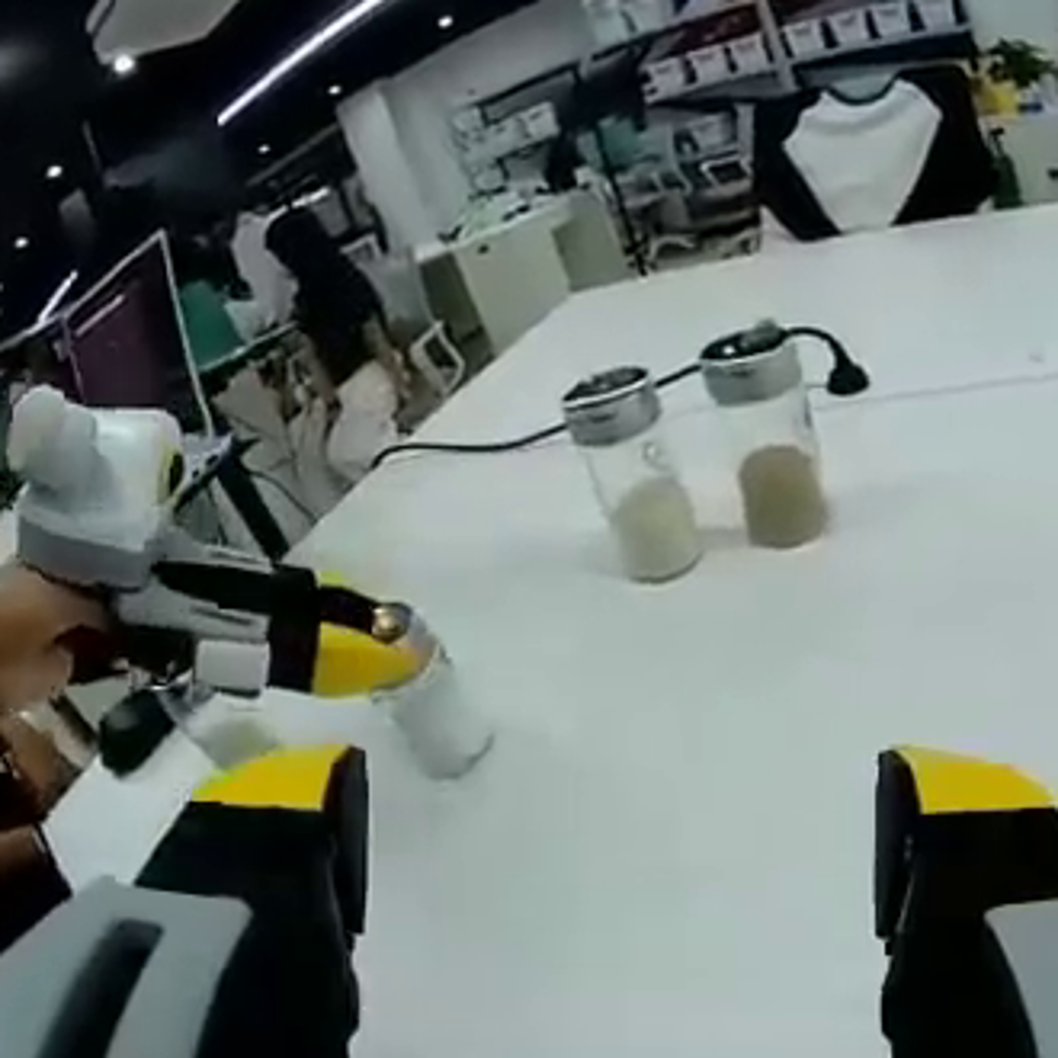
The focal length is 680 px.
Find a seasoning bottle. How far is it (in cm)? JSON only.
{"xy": [610, 408], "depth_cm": 36.2}
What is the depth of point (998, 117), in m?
2.277
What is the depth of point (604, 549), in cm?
46.3
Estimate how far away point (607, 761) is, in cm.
29.7
